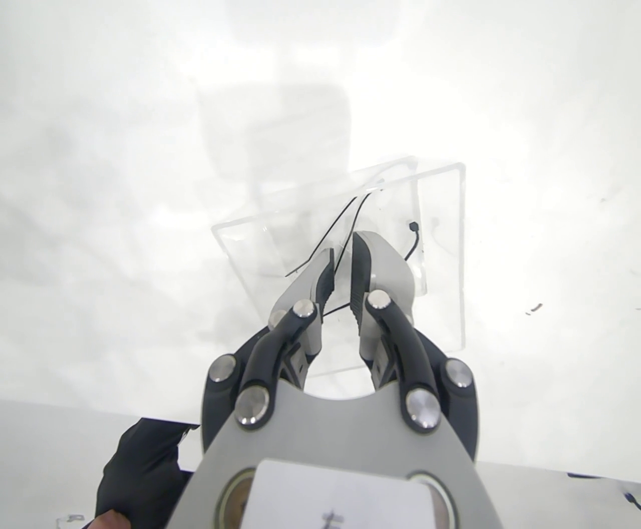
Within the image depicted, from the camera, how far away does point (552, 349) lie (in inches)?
7.01

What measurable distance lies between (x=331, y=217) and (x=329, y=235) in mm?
11

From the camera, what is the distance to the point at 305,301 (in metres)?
0.085

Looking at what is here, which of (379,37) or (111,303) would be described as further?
(111,303)

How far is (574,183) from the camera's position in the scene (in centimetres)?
12.1

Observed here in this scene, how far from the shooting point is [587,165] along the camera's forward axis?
0.117 metres

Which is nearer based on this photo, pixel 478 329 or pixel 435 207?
pixel 435 207

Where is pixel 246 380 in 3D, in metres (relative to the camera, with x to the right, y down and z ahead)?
(-0.026, 0.037, 0.061)

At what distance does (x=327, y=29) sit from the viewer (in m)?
0.092

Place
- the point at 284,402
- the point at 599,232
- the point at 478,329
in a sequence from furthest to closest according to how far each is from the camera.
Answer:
the point at 478,329 > the point at 599,232 > the point at 284,402

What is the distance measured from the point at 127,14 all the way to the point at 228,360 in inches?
5.50

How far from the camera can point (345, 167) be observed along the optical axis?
115mm

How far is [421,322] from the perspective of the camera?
0.536 feet

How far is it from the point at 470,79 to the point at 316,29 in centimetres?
7.1

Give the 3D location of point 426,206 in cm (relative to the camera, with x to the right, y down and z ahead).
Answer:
(4.9, -2.3, 12.5)

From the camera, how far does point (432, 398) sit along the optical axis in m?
0.058

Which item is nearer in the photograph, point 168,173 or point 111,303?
point 168,173

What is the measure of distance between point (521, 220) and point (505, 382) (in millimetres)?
155

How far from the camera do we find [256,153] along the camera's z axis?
0.112 meters

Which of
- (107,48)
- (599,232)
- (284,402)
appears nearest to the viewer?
(284,402)

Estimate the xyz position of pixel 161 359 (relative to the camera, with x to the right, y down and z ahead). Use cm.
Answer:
(-14.0, 8.8, 17.6)

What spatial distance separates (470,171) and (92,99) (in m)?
0.183
